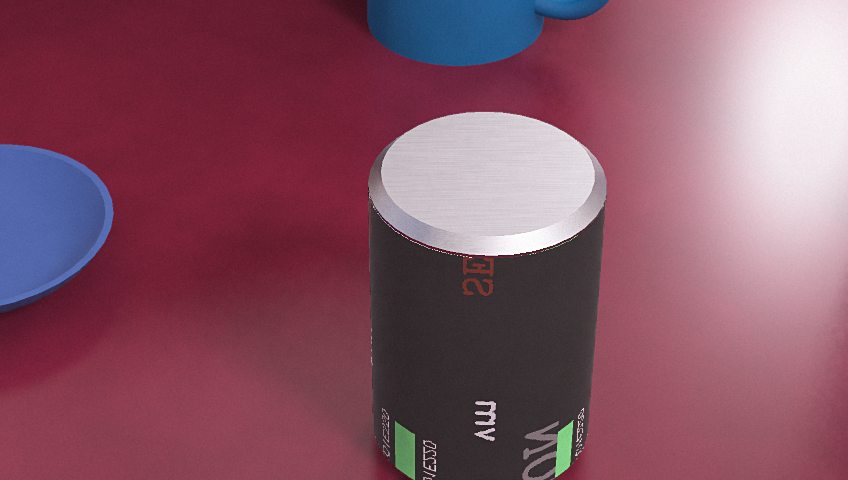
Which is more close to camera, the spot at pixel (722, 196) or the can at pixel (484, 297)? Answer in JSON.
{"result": "can at pixel (484, 297)"}
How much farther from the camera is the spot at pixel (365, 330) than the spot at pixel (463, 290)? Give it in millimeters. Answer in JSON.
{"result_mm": 127}
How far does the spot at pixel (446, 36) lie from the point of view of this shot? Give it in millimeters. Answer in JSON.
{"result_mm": 801}
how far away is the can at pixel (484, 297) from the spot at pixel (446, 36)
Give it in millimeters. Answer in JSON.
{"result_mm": 282}
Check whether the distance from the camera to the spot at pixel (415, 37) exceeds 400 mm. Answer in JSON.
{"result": true}
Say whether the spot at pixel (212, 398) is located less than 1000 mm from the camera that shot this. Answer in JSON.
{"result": true}
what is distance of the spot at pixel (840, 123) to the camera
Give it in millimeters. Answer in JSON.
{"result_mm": 774}
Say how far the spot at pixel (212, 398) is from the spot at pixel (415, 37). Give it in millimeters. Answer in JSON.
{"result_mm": 235}
